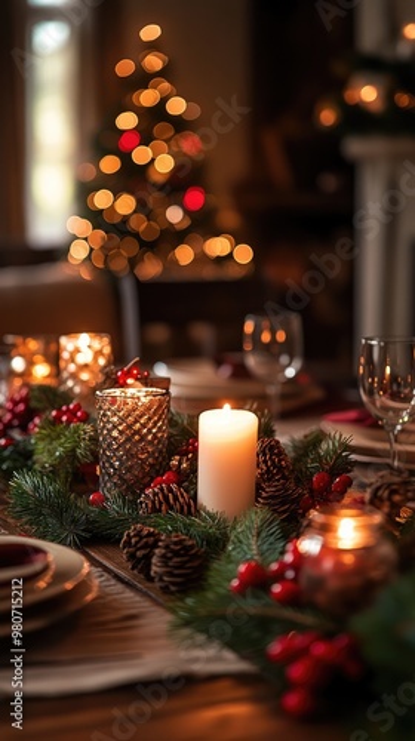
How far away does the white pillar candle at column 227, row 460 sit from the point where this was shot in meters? 1.72
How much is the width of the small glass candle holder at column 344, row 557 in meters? 0.08
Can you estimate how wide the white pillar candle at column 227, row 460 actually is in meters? 0.05
